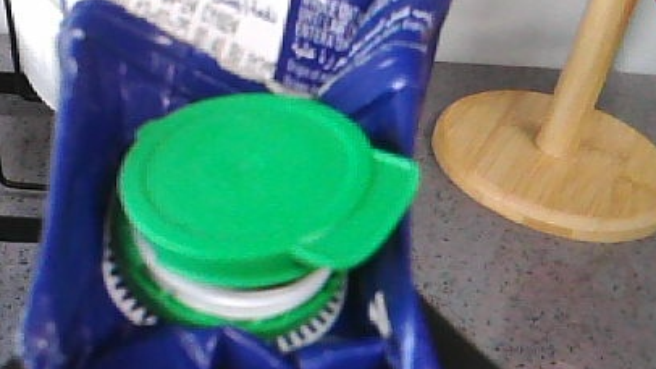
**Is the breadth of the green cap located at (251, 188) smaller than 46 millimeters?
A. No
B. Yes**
B

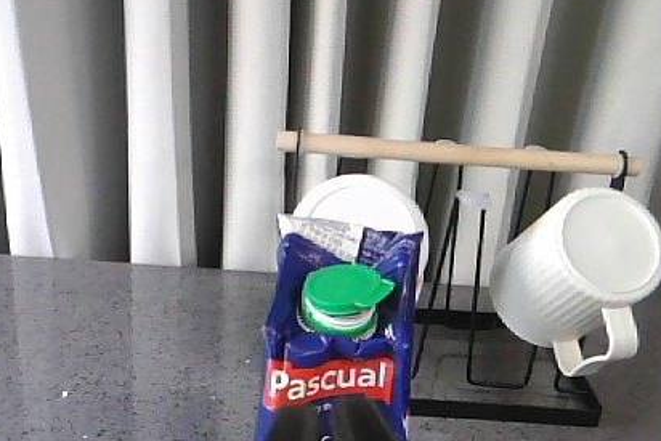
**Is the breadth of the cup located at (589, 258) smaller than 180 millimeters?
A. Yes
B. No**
A

